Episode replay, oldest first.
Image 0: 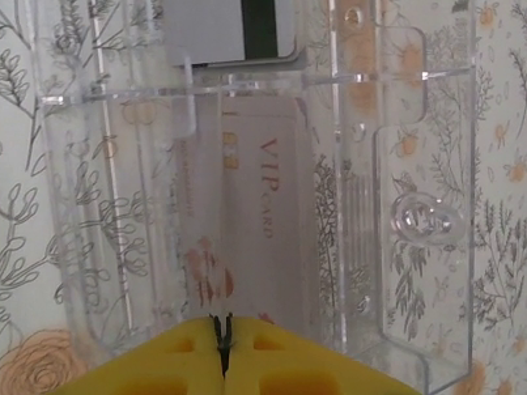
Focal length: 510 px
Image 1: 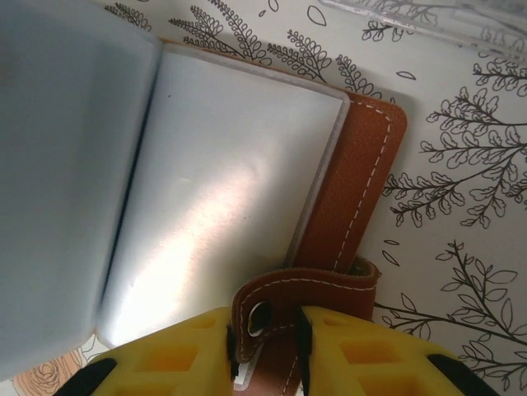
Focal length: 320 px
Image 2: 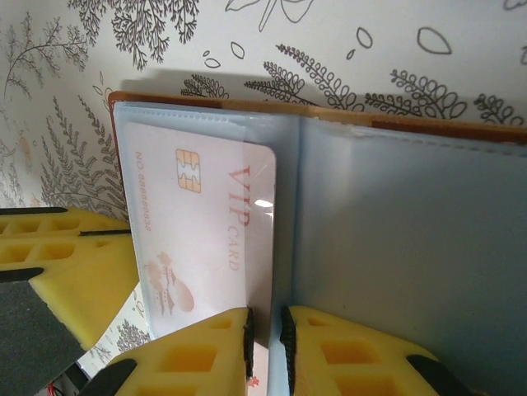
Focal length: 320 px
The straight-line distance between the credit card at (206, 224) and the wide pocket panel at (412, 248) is 0.053 m.
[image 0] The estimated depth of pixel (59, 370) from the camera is 0.192 m.
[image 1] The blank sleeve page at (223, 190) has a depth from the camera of 0.084 m.
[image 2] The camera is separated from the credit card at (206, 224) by 0.090 m.
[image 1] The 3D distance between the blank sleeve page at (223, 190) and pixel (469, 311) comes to 0.073 m.
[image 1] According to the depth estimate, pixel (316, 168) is 0.081 m from the camera.
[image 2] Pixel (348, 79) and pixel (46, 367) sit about 0.130 m from each other.
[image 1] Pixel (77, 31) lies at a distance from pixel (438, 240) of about 0.098 m.
